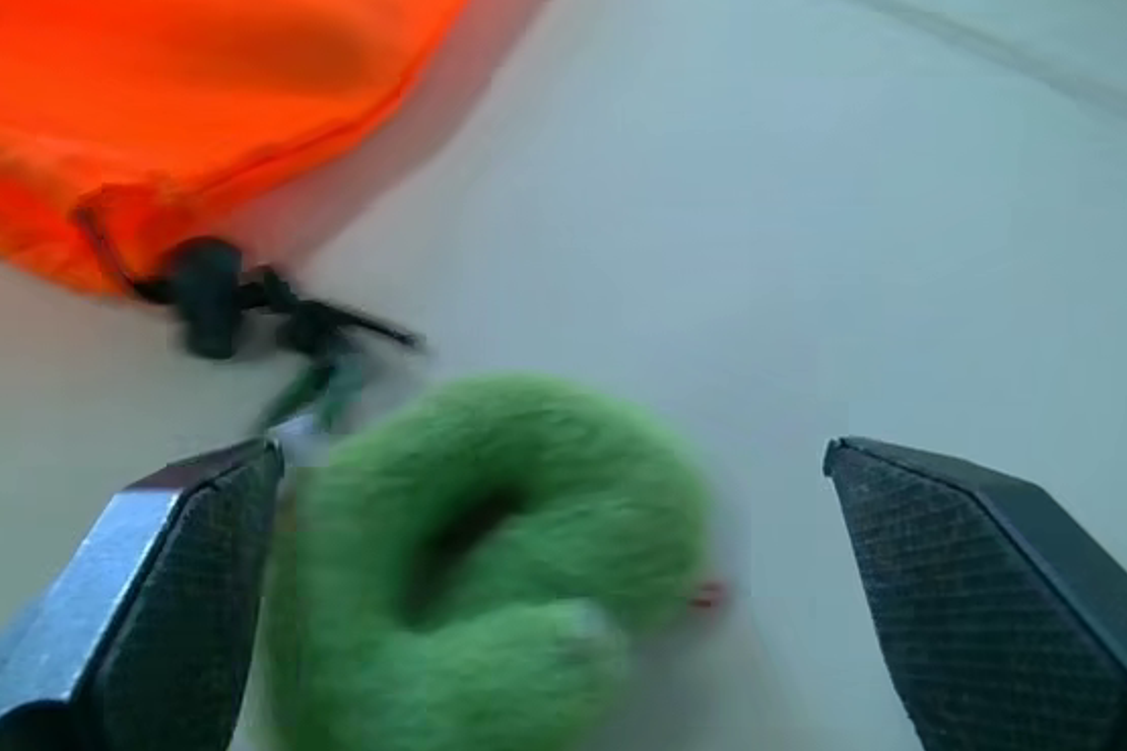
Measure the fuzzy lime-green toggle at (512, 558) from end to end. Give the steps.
True span ≈ 6.3 cm
Edge pixels: (272, 726), (677, 444)
Apparent span = √((677 - 272)² + (726 - 444)²) = 494 px
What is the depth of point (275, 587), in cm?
9.7
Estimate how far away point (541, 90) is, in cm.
19.0
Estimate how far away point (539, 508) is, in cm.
10.9
